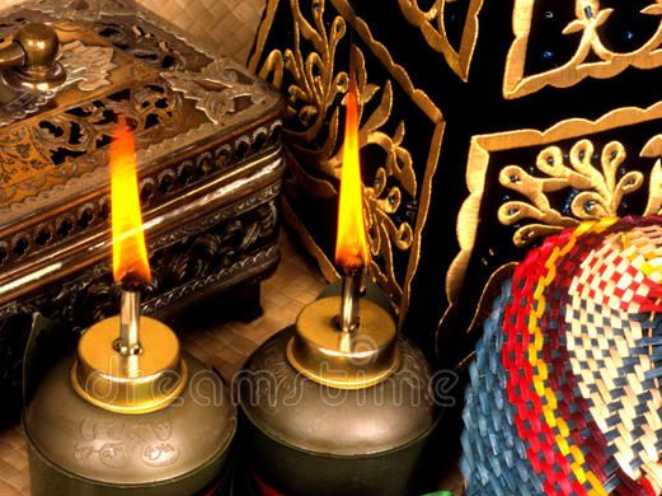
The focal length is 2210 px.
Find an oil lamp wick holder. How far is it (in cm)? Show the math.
Pixel: (128, 360)
Endpoints: (127, 412), (132, 285)
Apparent size = sqrt((132 - 127)^2 + (412 - 285)^2) = 127 px
Physical size ≈ 4.7 cm
Depth = focal length * physical size / apparent size = 2210 * 4.7 / 127 = 81.8 cm
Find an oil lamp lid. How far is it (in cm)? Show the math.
Pixel: (131, 433)
Endpoints: (27, 430), (235, 425)
Apparent size = sqrt((235 - 27)^2 + (430 - 425)^2) = 208 px
Physical size ≈ 7.8 cm
Depth = focal length * physical size / apparent size = 2210 * 7.8 / 208 = 82.9 cm
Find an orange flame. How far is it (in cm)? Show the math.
Pixel: (351, 195)
Endpoints: (351, 78), (351, 268)
Apparent size = 268 - 78 = 190 px
Physical size ≈ 7.3 cm
Depth = focal length * physical size / apparent size = 2210 * 7.3 / 190 = 84.9 cm
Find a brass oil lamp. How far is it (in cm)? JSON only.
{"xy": [338, 378], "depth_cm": 83.9}
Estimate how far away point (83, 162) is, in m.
0.902
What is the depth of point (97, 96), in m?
0.937
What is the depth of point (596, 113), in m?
0.879
